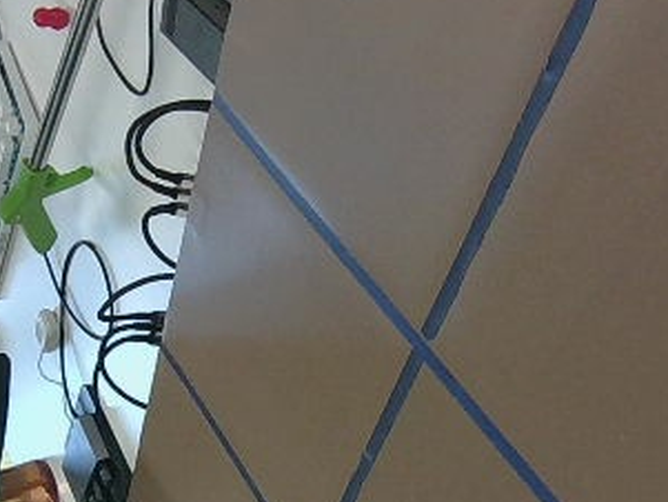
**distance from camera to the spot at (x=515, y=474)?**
roughly 20.5 inches

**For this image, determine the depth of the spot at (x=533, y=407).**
roughly 19.7 inches

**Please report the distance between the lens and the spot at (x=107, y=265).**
roughly 42.5 inches

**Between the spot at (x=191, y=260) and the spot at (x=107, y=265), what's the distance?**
roughly 13.4 inches

